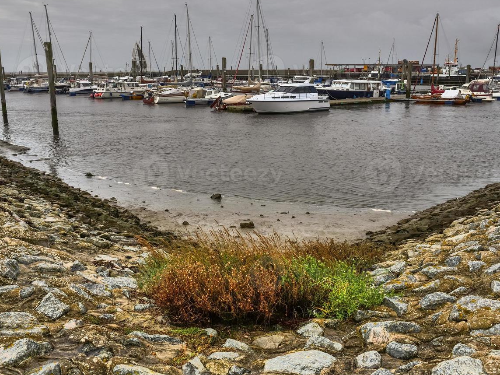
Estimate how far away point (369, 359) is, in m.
3.408
